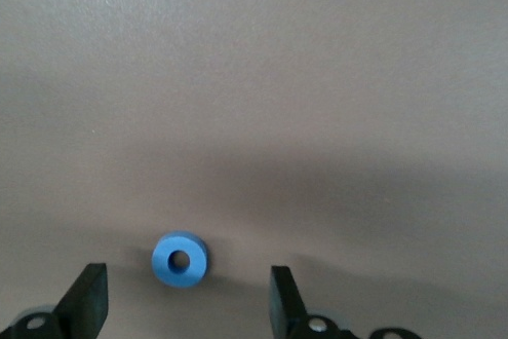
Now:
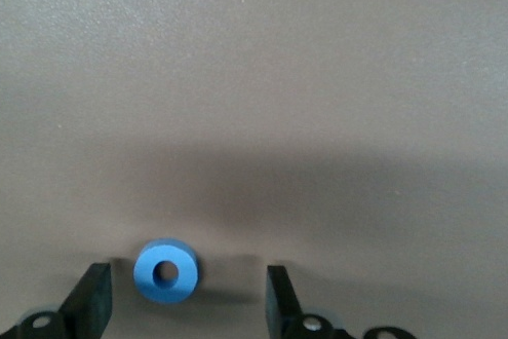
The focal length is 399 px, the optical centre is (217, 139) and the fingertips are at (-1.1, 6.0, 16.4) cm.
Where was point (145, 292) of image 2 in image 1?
[161, 276]
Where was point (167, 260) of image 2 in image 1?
[180, 250]
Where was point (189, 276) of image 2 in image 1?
[199, 264]
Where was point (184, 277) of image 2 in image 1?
[194, 265]
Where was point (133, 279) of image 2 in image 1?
[151, 265]
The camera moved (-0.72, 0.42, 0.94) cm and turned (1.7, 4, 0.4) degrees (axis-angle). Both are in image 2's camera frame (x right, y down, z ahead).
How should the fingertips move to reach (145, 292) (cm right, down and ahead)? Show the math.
Same point in image 1: (161, 276)
Lens distortion: small, but the shift is too small to rely on once the turn is undone
Depth: about 15.6 cm
Right of the camera = (x - centre x) * depth / focal length = (145 - 217) * 15.6 / 399 = -2.8 cm
Down from the camera = (y - centre y) * depth / focal length = (292 - 139) * 15.6 / 399 = 6.0 cm
From the fingertips = (right, down, depth) - fingertips = (-2.8, 6.0, 15.6) - (-1.1, 6.0, 16.4) = (-1.7, 0.0, -0.8) cm
Between the fingers? yes
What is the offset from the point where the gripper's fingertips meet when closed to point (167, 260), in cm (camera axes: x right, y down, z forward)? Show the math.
Same point in image 1: (180, 250)
Lens distortion: small
With the camera's turn undone = (180, 250) rotated by (-1.7, -4, -0.4) degrees = (152, 264)
Parallax in x = 152 - 167 = -15 px
Pixels from centre = 152 - 217 = -65 px
Depth = (focal length * move right - pixels from centre * move ahead) / parallax = (399 * (-0.72) - (-65) * 0.94) / (-15) = (-287.28 - (-61.1)) / (-15) = -226.18 / (-15) = 15.1 cm
Right of the camera = (x - centre x) * depth / focal length = (167 - 217) * 15.1 / 399 = -1.9 cm
Down from the camera = (y - centre y) * depth / focal length = (260 - 139) * 15.1 / 399 = 4.6 cm
From the fingertips = (right, down, depth) - fingertips = (-1.9, 4.6, 15.1) - (-1.1, 6.0, 16.4) = (-0.8, -1.4, -1.3) cm
Between the fingers? maybe
